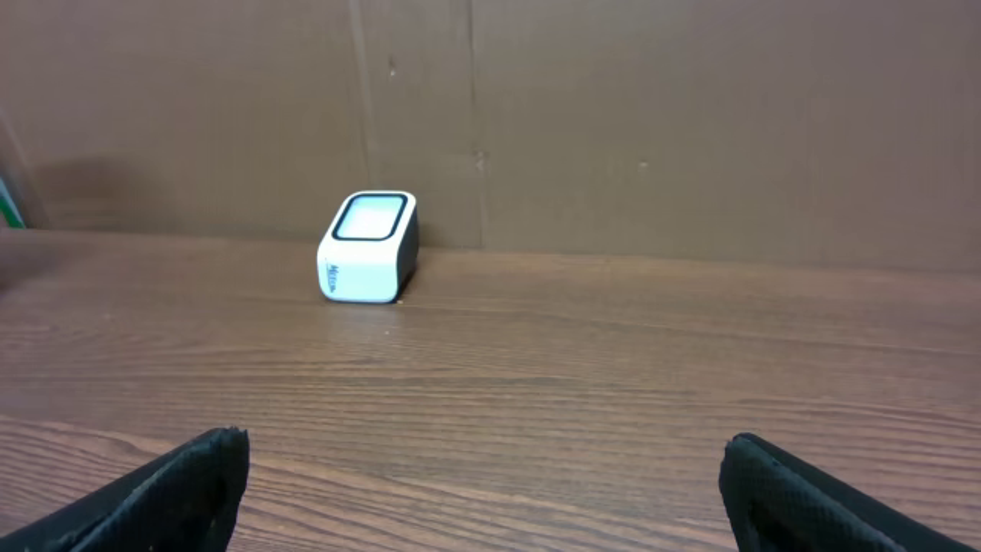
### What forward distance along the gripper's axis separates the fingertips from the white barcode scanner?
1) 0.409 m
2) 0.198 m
1) 0.409 m

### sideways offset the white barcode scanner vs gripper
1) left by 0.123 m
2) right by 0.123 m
1) left by 0.123 m

